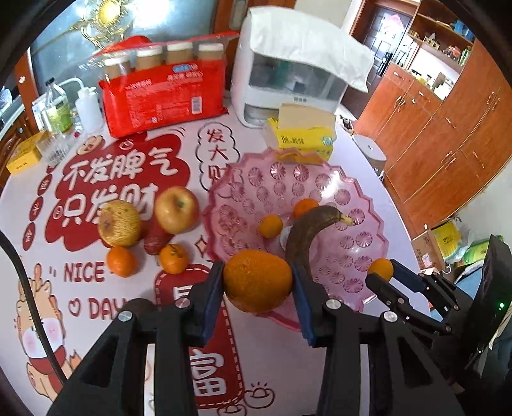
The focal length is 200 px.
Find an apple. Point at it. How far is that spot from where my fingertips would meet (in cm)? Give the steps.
Where the fingertips would meet: pixel (254, 268), depth ≈ 13.1 cm
Apple: pixel (177, 210), depth ≈ 24.3 cm
Ahead = object depth − fingertip depth = 24.3 − 13.1 = 11.2 cm
Right of the fingertips ≈ -10.1 cm
Down from the fingertips ≈ -4.4 cm
Distance = √(ahead² + right² + down²) = √(11.2² + (-10.1)² + (-4.4)²) = 15.7 cm
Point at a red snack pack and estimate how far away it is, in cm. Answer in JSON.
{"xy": [166, 96], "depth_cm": 32.9}
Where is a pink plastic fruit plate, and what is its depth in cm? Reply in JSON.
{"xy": [320, 182], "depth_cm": 33.3}
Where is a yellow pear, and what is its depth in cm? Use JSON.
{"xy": [119, 223], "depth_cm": 21.3}
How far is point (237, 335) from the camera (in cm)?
22.5
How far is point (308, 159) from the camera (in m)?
0.324
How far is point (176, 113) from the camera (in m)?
0.376
